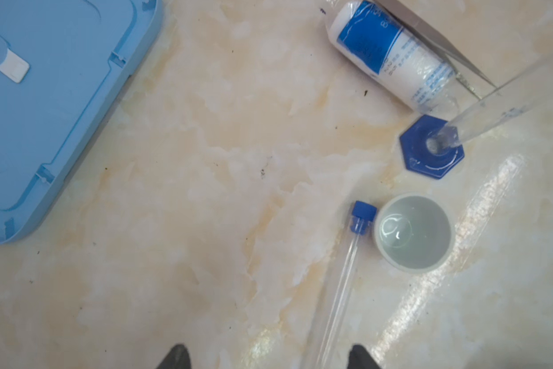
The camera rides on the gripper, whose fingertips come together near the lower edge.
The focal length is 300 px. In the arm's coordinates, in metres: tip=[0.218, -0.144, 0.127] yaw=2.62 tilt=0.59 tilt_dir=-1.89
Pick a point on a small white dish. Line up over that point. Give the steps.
Small white dish: at (414, 232)
Going straight down, the gripper lands at: (285, 284)
Error right in the image ≈ 0.088 m
Error up in the image ≈ 0.036 m
Image right, in the arm's axes = (cos(yaw), sin(yaw)) = (cos(2.62), sin(2.62)) = (-0.867, 0.498)
Image up, in the arm's axes = (-sin(yaw), cos(yaw)) = (-0.498, -0.867)
Move = error right × image right + error up × image up = 0.088 × (-0.867, 0.498) + 0.036 × (-0.498, -0.867) = (-0.094, 0.013) m
Goal = tip + move = (0.218, -0.144) + (-0.094, 0.013) = (0.124, -0.131) m
Length of the move = √((-0.094)² + 0.013²) = 0.095 m
Lined up already (within 0.02 m)? 0.095 ≥ 0.02, so no
